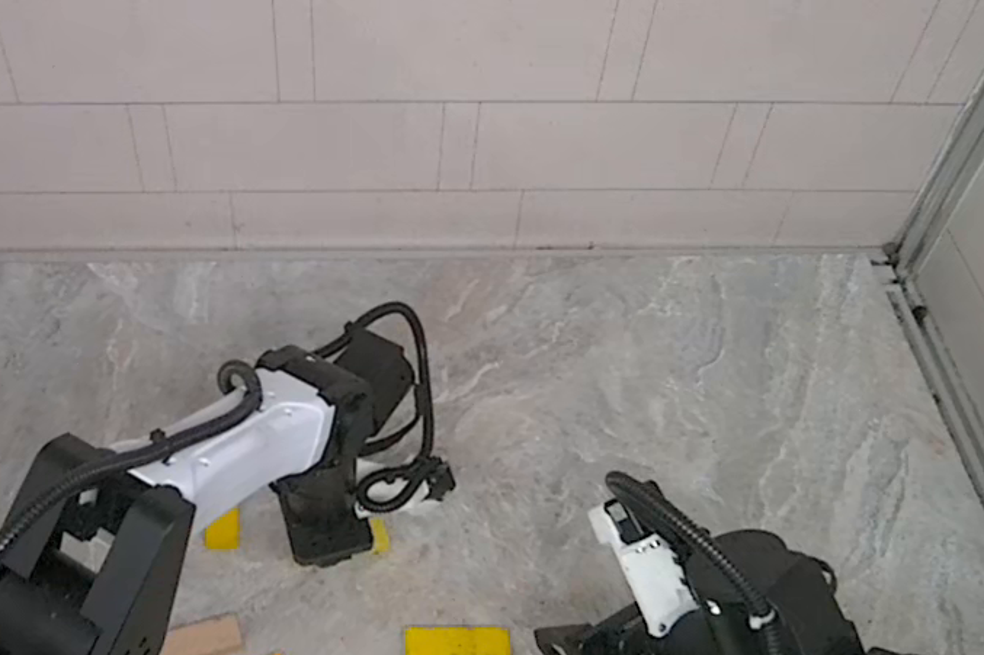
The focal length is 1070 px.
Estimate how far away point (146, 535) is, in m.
0.548
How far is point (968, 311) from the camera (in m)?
1.148
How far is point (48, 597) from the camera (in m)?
0.558
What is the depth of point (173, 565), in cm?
56.8
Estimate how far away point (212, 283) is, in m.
1.203
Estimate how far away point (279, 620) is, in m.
0.947
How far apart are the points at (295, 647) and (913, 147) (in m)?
0.834
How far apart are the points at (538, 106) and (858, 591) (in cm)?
56.4
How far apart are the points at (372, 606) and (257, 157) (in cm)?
49.9
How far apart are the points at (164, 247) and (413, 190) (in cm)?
29.8
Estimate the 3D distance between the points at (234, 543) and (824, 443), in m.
0.592
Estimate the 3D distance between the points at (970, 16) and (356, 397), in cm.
75.2
